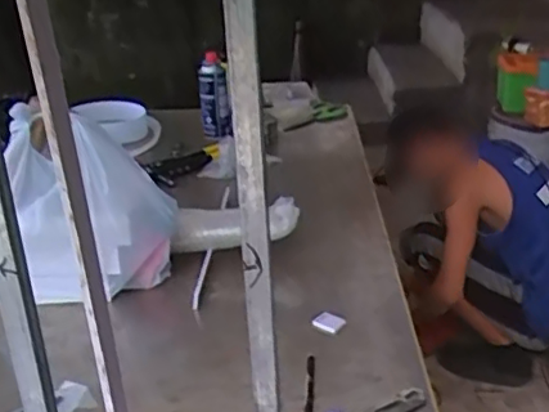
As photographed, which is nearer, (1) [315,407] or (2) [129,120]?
(1) [315,407]

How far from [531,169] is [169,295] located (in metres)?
1.147

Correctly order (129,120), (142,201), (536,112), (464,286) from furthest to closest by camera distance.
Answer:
(536,112)
(464,286)
(129,120)
(142,201)

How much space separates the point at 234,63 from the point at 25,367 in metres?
0.297

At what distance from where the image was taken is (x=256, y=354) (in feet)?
1.815

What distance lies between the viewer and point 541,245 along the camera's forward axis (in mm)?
1829

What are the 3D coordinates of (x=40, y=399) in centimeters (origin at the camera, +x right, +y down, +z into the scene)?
(-18.5, 15.3, 57.4)

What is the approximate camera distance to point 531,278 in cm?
183.9

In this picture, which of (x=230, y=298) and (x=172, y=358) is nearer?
(x=172, y=358)

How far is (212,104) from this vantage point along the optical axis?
160.2 centimetres

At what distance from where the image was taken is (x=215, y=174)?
1.431 m

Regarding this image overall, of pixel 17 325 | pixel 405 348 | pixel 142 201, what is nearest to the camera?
pixel 17 325

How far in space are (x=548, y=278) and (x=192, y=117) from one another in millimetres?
999

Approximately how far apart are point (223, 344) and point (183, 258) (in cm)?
26.5

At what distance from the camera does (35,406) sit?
22.71 inches

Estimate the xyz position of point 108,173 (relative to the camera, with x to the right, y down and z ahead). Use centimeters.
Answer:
(-22.0, -4.3, 95.9)

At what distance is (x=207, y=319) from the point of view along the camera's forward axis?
1.080 m

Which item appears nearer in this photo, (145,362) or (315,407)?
(315,407)

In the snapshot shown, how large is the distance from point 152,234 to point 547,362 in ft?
4.266

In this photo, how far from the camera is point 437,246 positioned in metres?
1.820

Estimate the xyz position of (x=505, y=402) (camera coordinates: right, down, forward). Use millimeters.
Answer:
(633, 537, 1948)

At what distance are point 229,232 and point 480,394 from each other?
1.212 meters

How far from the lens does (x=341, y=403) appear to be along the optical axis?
0.818 metres
